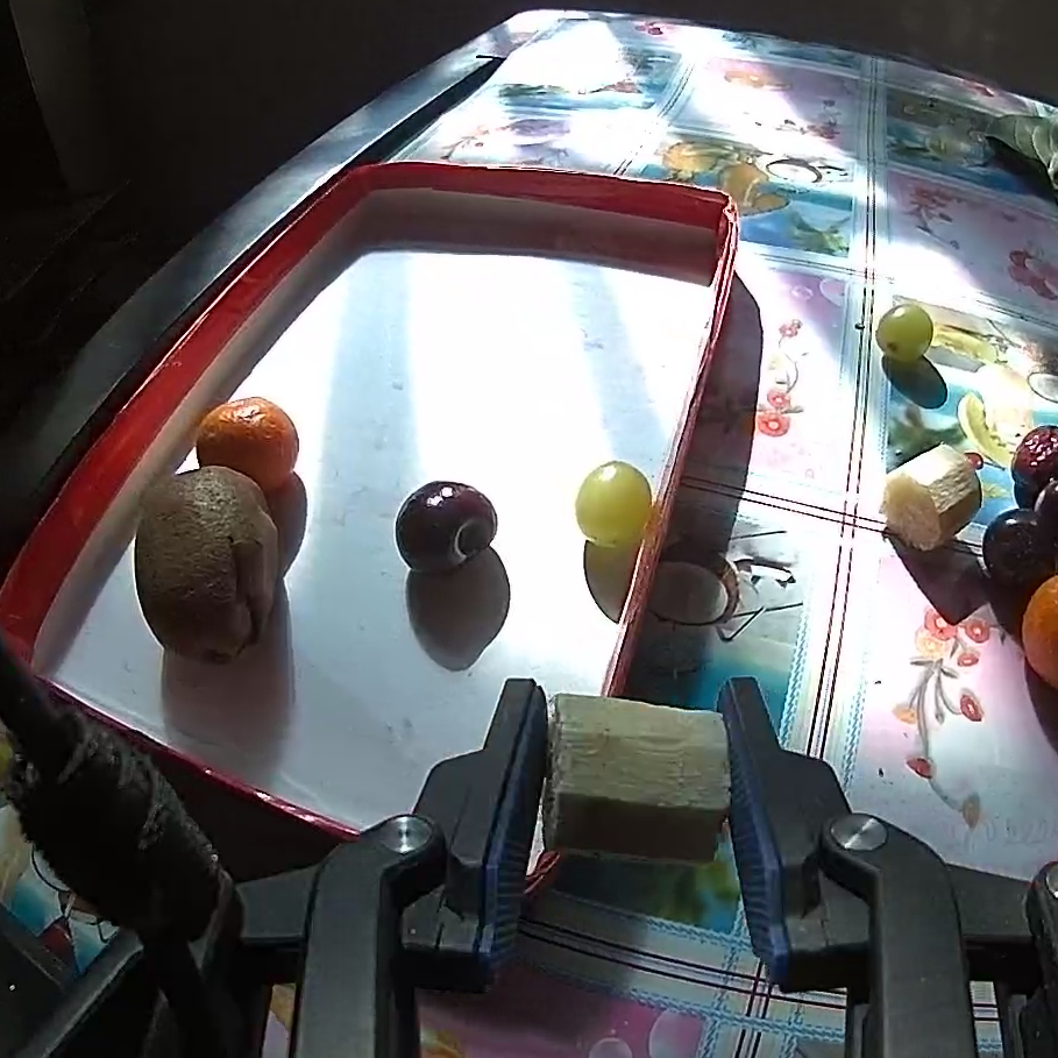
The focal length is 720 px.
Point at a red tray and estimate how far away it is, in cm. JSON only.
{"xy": [682, 435], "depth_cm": 21.2}
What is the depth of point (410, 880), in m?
0.07
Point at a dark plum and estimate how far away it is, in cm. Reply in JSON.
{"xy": [444, 524], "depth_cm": 19.7}
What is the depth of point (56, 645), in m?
0.19
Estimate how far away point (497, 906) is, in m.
0.07
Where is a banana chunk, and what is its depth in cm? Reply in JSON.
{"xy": [931, 496], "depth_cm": 20.7}
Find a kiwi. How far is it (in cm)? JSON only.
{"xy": [207, 562], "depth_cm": 16.9}
